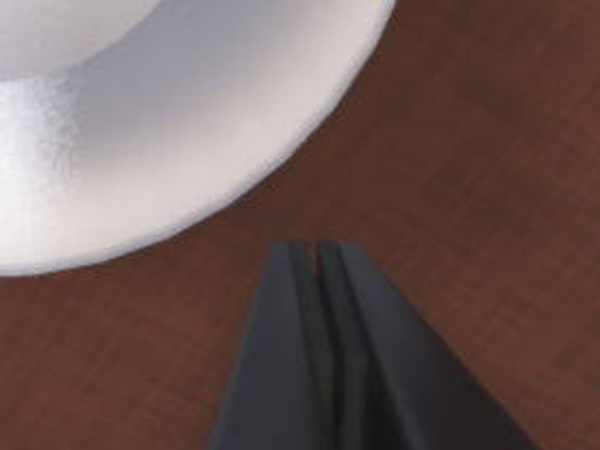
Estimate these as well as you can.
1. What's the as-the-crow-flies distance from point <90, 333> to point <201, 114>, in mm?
62
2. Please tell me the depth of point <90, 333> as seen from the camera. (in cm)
23.3
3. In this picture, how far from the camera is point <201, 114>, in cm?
19.8
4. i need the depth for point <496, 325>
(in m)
0.247
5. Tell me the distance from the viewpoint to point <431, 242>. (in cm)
23.4
